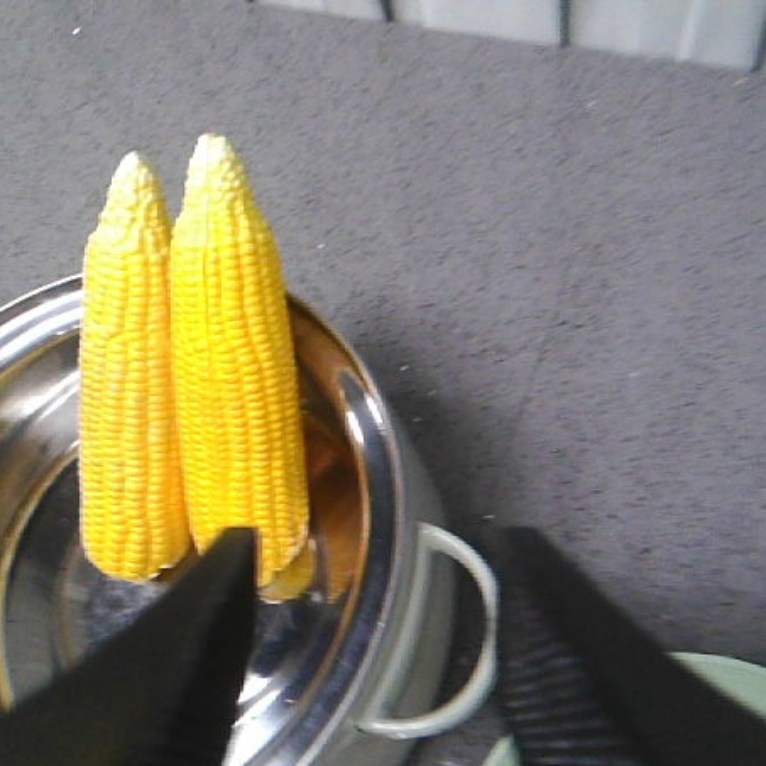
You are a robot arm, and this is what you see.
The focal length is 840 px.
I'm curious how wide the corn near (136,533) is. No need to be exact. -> It measures about 0.04 m.
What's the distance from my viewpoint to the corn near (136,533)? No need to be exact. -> Roughly 0.35 m from the viewpoint.
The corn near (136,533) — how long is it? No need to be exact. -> About 0.17 m.
